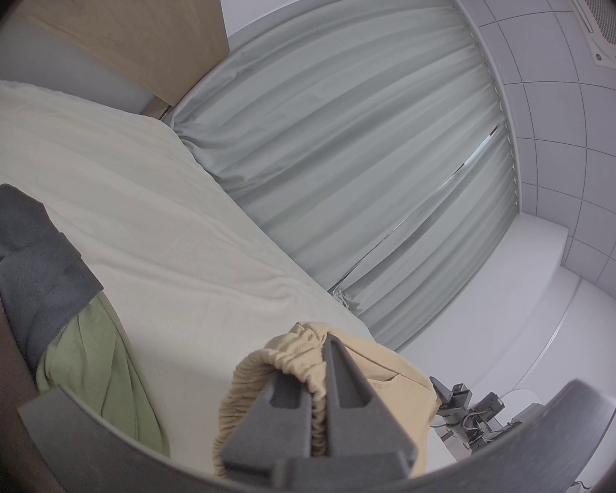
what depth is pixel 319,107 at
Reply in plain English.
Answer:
The distance from the camera to pixel 319,107 is 84 centimeters.
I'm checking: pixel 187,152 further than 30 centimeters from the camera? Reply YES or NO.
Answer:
YES
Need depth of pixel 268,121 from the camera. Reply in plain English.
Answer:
The distance from the camera to pixel 268,121 comes out to 82 centimeters.
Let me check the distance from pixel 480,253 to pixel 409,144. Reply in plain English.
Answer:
Pixel 409,144 lies at a distance from pixel 480,253 of about 162 centimeters.
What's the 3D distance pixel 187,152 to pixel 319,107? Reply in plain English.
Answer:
Going straight from pixel 187,152 to pixel 319,107 covers 70 centimeters.
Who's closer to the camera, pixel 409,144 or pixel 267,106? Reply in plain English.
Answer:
Weighing pixel 409,144 against pixel 267,106 for camera distance, the nearer is pixel 267,106.
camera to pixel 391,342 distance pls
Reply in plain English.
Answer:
The depth of pixel 391,342 is 173 centimeters.
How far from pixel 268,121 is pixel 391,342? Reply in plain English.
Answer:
The estimated distance from pixel 268,121 to pixel 391,342 is 214 centimeters.
